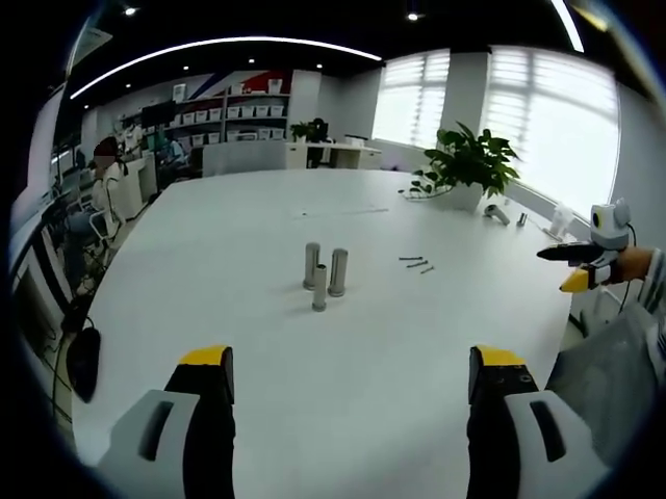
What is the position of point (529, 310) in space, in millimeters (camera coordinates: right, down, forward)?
(348, 108, 306)

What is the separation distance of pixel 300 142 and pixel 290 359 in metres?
3.236

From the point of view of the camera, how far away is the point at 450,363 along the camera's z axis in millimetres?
218

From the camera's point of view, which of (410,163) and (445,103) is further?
(410,163)

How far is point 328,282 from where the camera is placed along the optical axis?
32.5 centimetres

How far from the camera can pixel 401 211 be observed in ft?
2.130

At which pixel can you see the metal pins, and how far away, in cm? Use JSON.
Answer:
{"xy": [324, 274], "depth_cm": 24.7}

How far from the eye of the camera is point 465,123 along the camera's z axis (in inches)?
83.06

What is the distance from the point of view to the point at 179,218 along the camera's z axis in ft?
1.467

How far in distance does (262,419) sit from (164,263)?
0.321 meters

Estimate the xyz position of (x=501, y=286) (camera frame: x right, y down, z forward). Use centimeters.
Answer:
(31.2, 6.6, 36.6)

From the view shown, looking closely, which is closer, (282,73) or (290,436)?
(290,436)

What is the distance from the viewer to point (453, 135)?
71.7 centimetres

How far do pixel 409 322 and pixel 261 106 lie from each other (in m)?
5.211

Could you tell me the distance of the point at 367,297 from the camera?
0.307m

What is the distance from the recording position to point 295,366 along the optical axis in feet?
0.659

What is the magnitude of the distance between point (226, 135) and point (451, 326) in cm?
522.3

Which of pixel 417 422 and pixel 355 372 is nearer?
pixel 417 422
